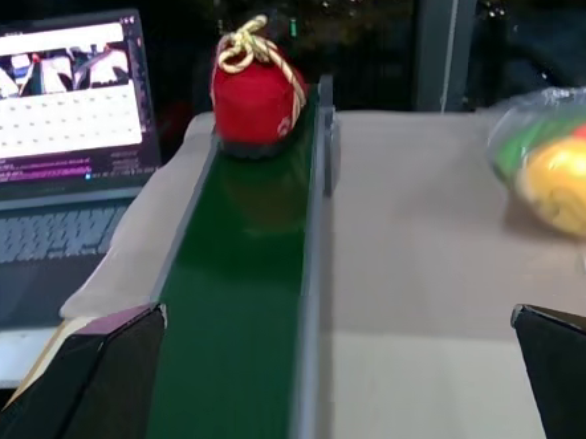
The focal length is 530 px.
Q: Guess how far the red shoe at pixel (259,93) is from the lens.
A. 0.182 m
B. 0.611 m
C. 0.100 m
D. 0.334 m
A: D
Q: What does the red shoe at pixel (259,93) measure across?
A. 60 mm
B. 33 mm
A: A
